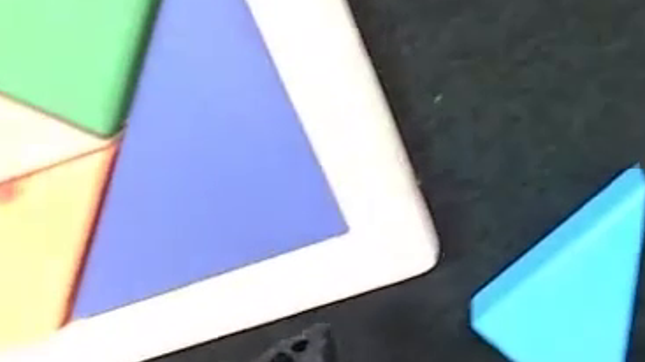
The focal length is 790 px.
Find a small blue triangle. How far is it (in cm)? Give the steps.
Position in the image: (558, 310)
Opposite edges: (490, 282), (633, 304)
Span in pixels = √((633 − 490)² + (304 − 282)²) = 145 px
Physical span ≈ 2.3 cm
Distance from the camera = focal length × physical span ÷ span in pixels = 790 × 2.3 ÷ 145 = 12.5 cm
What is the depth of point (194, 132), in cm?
11.7
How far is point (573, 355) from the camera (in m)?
0.132
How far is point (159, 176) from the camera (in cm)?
12.0
